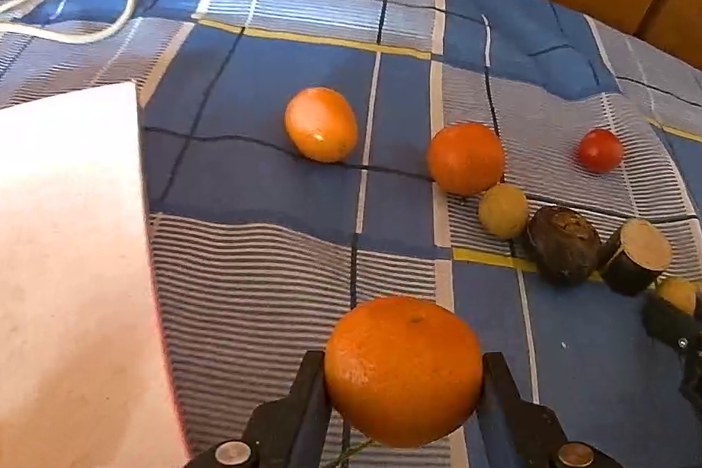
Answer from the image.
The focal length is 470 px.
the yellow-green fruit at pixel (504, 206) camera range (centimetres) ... 22.1
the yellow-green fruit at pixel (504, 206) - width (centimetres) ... 2.4
